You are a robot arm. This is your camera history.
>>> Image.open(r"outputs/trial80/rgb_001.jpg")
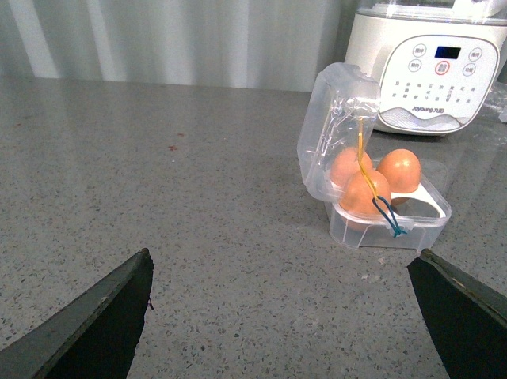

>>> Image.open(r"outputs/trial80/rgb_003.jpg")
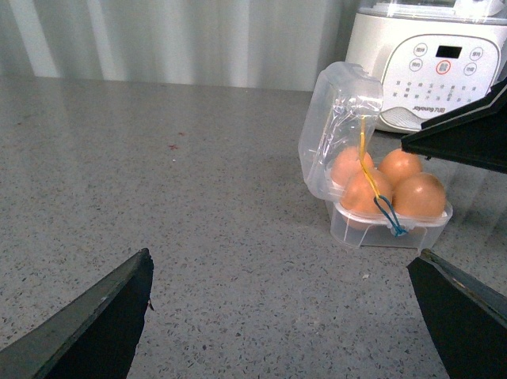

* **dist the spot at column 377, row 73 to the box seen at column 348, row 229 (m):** 0.301
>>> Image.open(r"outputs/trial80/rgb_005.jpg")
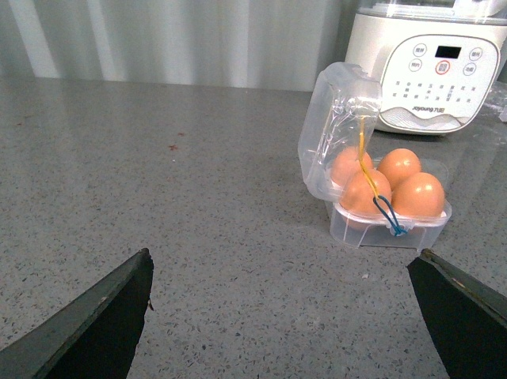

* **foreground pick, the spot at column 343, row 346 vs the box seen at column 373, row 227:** spot at column 343, row 346
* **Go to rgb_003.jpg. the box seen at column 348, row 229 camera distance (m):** 0.264
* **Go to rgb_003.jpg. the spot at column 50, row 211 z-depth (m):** 0.297
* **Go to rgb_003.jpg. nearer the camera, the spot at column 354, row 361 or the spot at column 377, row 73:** spot at column 354, row 361
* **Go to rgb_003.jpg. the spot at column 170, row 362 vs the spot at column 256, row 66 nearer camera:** spot at column 170, row 362
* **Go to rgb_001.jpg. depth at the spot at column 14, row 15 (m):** 0.665
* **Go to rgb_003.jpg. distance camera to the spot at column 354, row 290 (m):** 0.231
